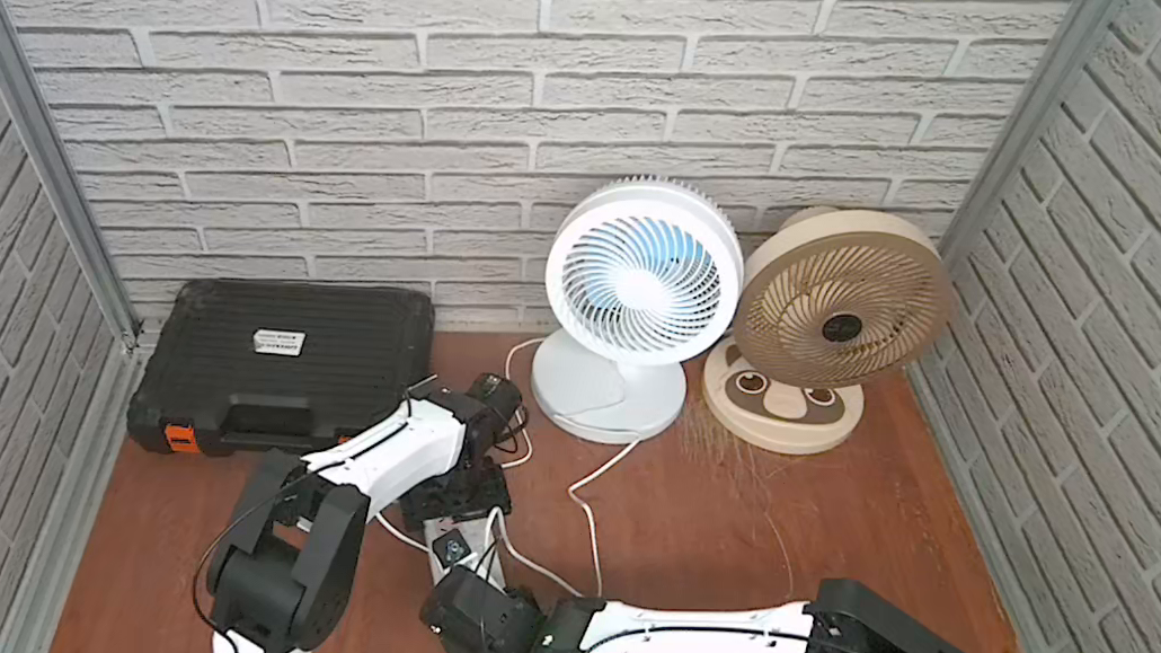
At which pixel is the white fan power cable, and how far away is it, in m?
(586, 475), 1.052 m
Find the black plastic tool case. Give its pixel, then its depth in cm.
(238, 369), 108.8 cm
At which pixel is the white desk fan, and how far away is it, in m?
(643, 278), 0.905 m
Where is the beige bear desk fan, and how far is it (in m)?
(836, 306), 0.921 m
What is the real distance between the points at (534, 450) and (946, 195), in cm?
64.3
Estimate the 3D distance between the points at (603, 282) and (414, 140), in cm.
31.2
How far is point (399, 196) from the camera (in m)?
1.093
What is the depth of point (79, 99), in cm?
98.1
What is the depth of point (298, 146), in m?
1.040
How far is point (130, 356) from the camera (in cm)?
124.1
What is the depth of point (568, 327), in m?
0.988
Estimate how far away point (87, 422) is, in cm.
116.4
